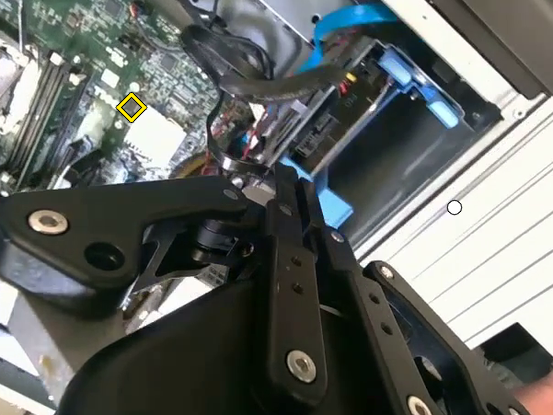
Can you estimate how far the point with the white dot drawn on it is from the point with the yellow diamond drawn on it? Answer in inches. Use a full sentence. The distance of the point with the yellow diamond drawn on it from the point with the white dot drawn on it is about 12.8 inches.
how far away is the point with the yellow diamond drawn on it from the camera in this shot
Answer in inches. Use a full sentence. In this image, the depth of the point with the yellow diamond drawn on it is roughly 13.1 inches.
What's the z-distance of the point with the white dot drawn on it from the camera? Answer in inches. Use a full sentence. The point with the white dot drawn on it has a depth from the camera of 14.2 inches.
